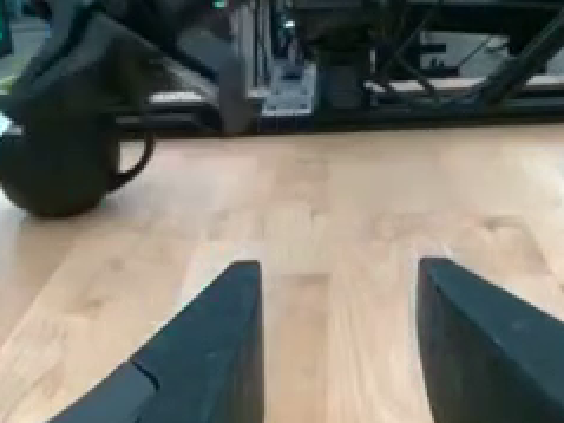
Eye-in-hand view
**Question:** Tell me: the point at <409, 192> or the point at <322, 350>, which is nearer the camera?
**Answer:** That would be the point at <322, 350>.

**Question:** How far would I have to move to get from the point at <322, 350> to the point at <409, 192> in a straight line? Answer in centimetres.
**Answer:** Around 22.0 centimetres.

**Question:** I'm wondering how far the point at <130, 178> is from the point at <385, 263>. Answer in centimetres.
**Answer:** 24.1 centimetres

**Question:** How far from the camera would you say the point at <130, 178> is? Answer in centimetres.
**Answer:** It's 63.7 centimetres away.

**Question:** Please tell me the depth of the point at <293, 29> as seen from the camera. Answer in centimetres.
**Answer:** Close to 73.8 centimetres.

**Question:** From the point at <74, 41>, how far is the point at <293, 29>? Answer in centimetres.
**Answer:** approx 34.6 centimetres

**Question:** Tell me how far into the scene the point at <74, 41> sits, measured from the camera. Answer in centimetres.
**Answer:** It's roughly 42.8 centimetres from the lens.

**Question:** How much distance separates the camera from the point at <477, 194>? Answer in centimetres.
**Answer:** I'd say 59.6 centimetres.

